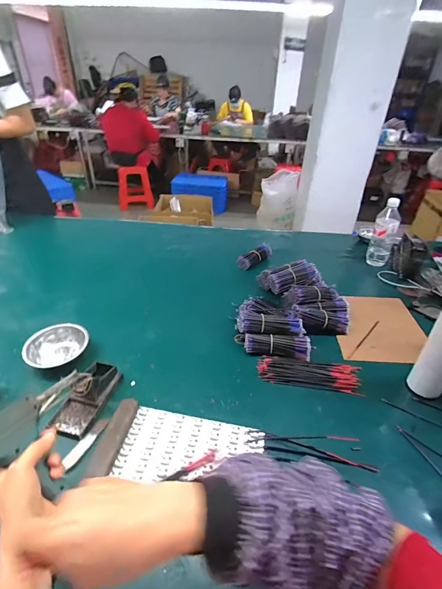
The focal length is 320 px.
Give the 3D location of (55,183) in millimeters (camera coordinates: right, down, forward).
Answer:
(-1286, -857, 2452)

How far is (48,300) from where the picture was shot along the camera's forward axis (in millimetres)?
1358

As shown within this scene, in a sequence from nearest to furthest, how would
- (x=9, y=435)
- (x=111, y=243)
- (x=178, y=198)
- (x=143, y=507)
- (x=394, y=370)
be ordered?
(x=143, y=507)
(x=9, y=435)
(x=394, y=370)
(x=111, y=243)
(x=178, y=198)

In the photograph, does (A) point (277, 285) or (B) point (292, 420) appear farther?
(A) point (277, 285)

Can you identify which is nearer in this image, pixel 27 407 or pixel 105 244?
pixel 27 407

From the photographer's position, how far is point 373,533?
11.03 inches

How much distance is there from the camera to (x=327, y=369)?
69.9 cm

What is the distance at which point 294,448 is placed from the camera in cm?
54.1

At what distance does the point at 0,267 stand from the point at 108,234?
44.8cm

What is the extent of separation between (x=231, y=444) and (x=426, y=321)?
2.044 feet

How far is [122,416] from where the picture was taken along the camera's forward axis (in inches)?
22.25

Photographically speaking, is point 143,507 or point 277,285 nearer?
point 143,507

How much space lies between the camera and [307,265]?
92.5 centimetres

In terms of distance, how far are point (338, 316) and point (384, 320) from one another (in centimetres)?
14.5

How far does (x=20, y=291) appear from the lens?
1317 mm

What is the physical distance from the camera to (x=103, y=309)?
4.484 feet

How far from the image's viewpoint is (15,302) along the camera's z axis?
1311 mm

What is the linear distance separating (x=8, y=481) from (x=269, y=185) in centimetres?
231.6

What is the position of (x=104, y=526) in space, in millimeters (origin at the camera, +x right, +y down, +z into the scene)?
(-86, 171, 234)

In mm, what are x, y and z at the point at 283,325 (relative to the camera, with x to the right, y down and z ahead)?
(145, 71, 734)

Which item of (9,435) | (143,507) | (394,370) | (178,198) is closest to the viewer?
(143,507)

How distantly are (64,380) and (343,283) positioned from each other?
969mm

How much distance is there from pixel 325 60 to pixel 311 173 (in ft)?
1.92
